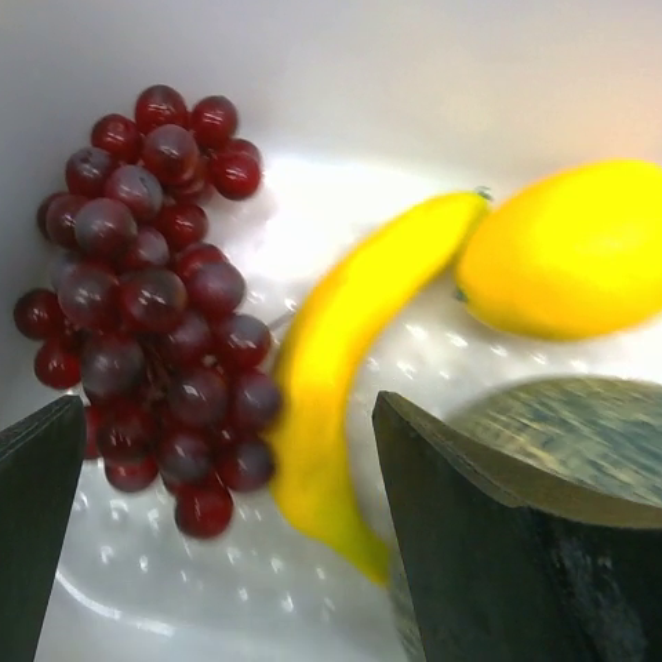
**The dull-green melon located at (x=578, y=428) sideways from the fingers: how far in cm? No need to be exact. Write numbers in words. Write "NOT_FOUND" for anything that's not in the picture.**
Nine centimetres right.

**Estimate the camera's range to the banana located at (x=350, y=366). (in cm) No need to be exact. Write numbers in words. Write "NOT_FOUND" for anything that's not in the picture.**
Twenty centimetres.

